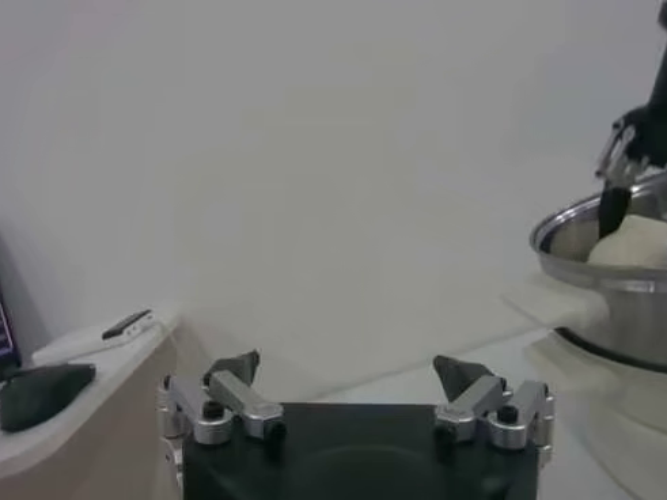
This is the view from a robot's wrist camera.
camera-to-bun at (x=635, y=243) distance = 0.42 m
which farther the spot at pixel (x=290, y=79) vs the spot at pixel (x=603, y=174) = The spot at pixel (x=290, y=79)
farther from viewpoint the spot at pixel (x=652, y=348) vs the spot at pixel (x=16, y=136) = The spot at pixel (x=16, y=136)
depth to the spot at pixel (x=40, y=453) = 0.38 m
the spot at pixel (x=602, y=366)-the spot at pixel (x=462, y=101) closer to camera = The spot at pixel (x=602, y=366)
measured distance the spot at pixel (x=40, y=453) to the bun at (x=635, y=243) = 0.57 m
